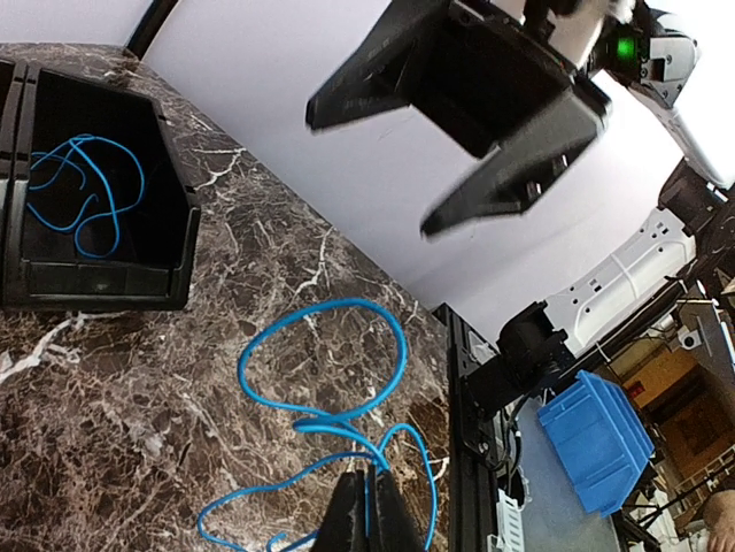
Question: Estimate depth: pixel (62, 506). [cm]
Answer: About 12.6 centimeters.

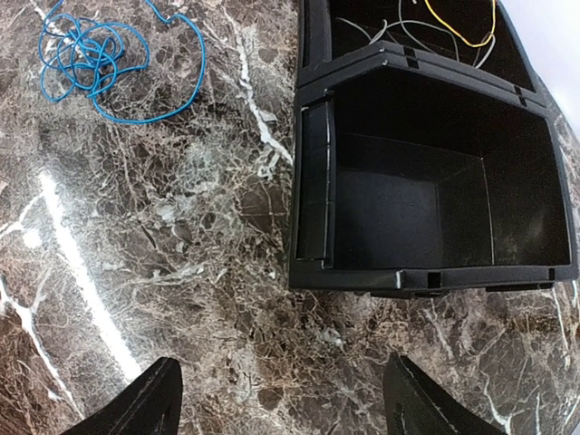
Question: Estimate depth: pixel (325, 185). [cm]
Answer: About 15.9 centimeters.

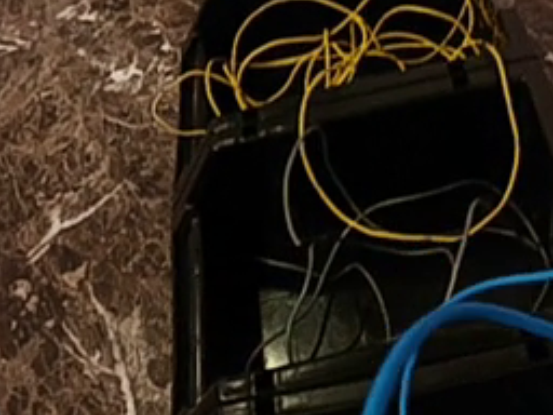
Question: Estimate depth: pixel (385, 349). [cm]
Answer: About 23.4 centimeters.

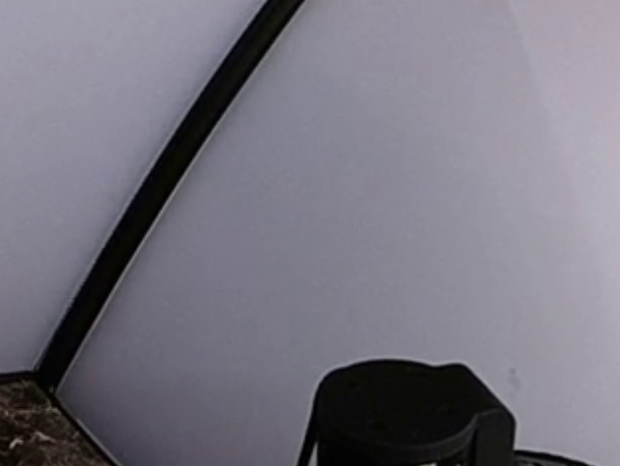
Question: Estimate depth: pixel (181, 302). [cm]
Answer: About 87.7 centimeters.

